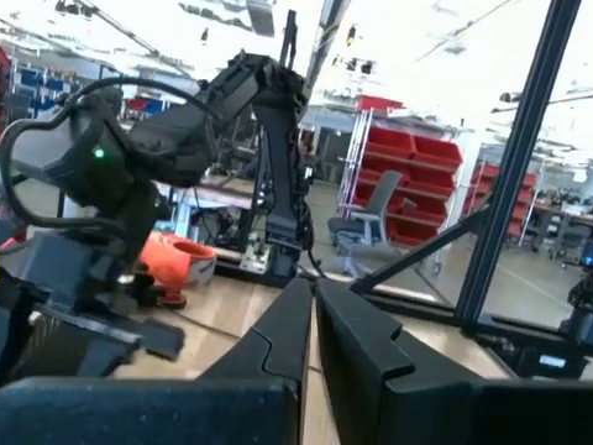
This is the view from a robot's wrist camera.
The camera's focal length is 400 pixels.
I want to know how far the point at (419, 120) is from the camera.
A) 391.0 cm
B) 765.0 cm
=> A
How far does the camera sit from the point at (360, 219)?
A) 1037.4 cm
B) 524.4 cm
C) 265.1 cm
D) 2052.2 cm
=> C
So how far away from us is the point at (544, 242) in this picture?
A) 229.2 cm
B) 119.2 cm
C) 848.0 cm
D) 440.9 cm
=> D
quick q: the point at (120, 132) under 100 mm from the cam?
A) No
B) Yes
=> A
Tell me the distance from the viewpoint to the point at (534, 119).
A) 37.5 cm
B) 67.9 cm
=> B
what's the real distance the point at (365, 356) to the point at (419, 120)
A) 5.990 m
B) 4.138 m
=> B
